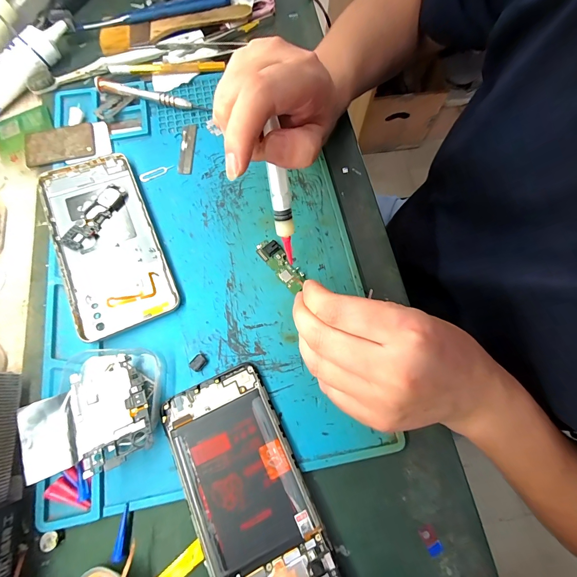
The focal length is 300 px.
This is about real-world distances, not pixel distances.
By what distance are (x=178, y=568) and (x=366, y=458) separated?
13.8cm

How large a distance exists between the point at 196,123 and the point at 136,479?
306 mm

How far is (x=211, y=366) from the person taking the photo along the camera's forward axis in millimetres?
223

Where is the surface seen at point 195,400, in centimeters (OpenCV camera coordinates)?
(-6.6, 8.0, 21.2)

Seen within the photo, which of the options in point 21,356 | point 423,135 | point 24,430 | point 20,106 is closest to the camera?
point 24,430

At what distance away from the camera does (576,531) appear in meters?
0.21

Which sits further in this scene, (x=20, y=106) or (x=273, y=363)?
(x=20, y=106)

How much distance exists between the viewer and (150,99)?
11.60 inches

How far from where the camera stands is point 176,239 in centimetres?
25.5

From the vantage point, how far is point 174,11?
32.4 centimetres

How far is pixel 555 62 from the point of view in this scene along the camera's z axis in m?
0.19

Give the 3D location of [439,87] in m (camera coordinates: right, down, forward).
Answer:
(0.497, -0.663, 0.973)

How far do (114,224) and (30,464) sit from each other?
0.588 ft

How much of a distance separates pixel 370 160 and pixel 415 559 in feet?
4.09

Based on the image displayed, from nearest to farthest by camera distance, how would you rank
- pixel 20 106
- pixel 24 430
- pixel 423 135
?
pixel 24 430, pixel 20 106, pixel 423 135

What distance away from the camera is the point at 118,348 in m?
0.22

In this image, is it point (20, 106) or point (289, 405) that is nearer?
point (289, 405)

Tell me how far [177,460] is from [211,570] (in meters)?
0.07

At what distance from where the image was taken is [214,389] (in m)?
0.21

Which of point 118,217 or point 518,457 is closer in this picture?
point 518,457

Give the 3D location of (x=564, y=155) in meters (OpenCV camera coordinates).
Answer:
(0.177, -0.085, 0.190)

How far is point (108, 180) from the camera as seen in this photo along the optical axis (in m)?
0.27

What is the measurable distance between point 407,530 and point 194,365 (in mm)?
181
